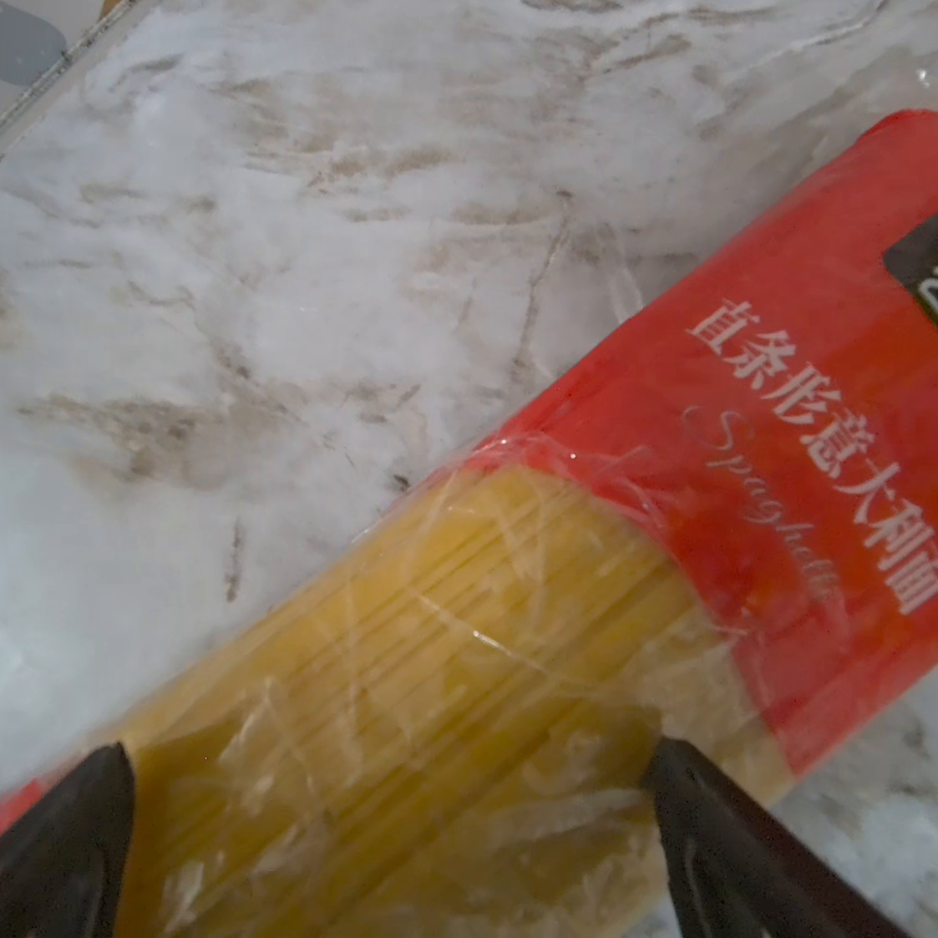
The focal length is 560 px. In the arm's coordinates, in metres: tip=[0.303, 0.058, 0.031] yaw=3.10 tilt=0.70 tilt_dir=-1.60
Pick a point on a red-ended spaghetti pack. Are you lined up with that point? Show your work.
Red-ended spaghetti pack: at (823, 421)
Where the gripper would land if lowered straight down: (392, 789)
Error right in the picture ≈ 0.076 m
Error up in the picture ≈ 0.057 m
Picture right, in the arm's axes = (cos(yaw), sin(yaw)) = (cos(3.10), sin(3.10)) = (-0.999, 0.042)
Picture up, in the arm's axes = (-sin(yaw), cos(yaw)) = (-0.042, -0.999)
Move = error right × picture right + error up × picture up = 0.076 × (-0.999, 0.042) + 0.057 × (-0.042, -0.999) = (-0.078, -0.054) m
Goal = tip + move = (0.303, 0.058) + (-0.078, -0.054) = (0.225, 0.004) m
Length of the move = √((-0.078)² + (-0.054)²) = 0.095 m
Lined up (within 0.02 m)? 0.095 ≥ 0.02, so no
